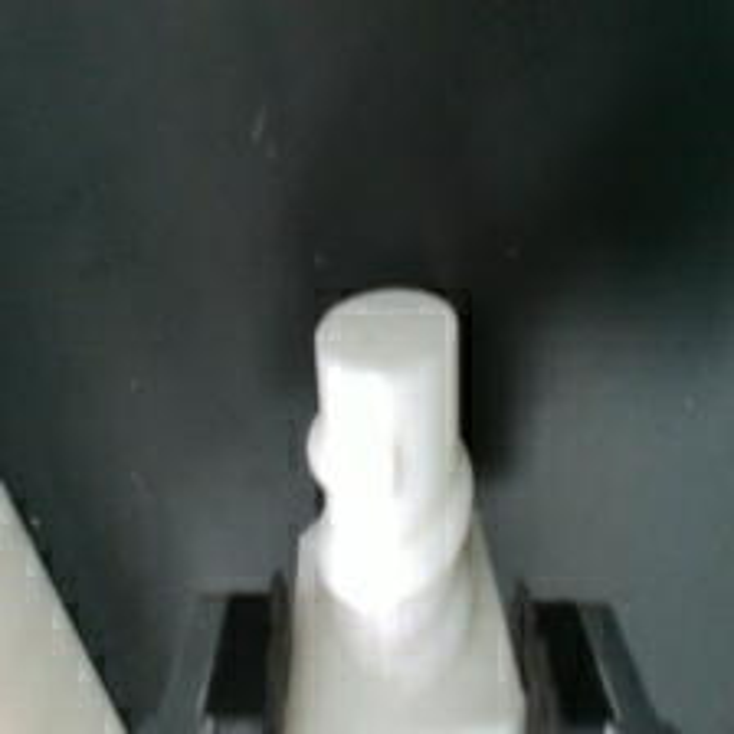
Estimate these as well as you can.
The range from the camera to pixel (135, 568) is 11 cm.
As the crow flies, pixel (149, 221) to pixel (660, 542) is 10 cm.
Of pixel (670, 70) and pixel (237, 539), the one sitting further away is pixel (237, 539).
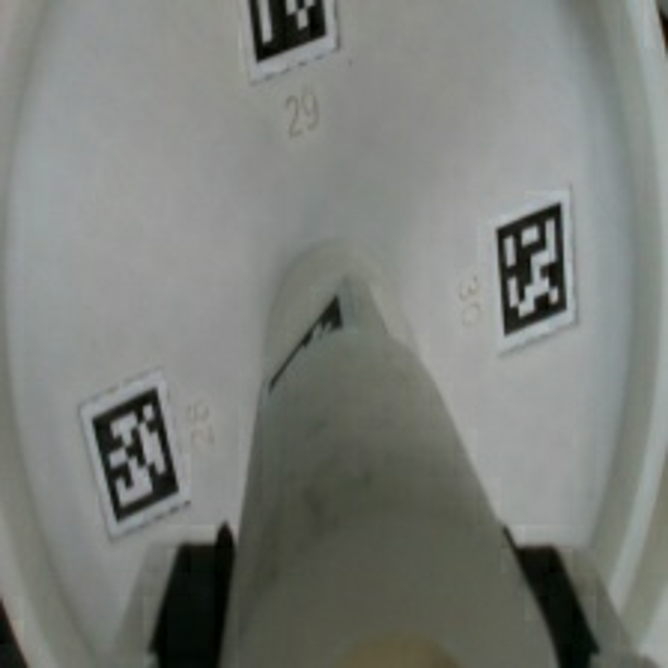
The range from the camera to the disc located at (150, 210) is 13 cm.
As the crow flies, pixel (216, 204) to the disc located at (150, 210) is 2 cm.
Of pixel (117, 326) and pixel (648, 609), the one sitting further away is pixel (648, 609).
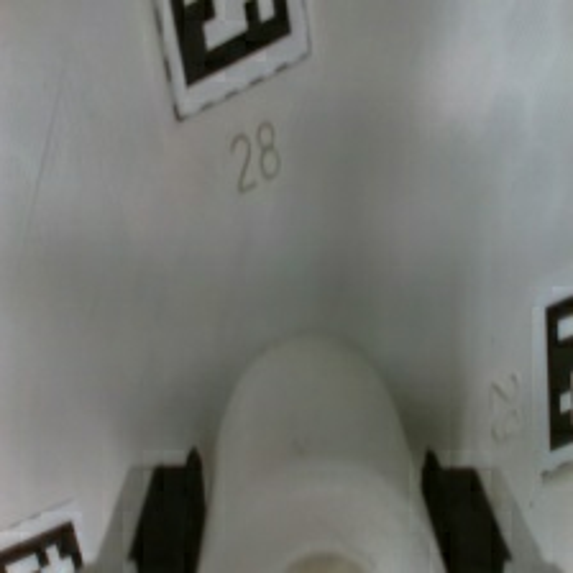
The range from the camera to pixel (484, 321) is 9 cm.
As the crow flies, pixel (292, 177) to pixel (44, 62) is 5 cm.
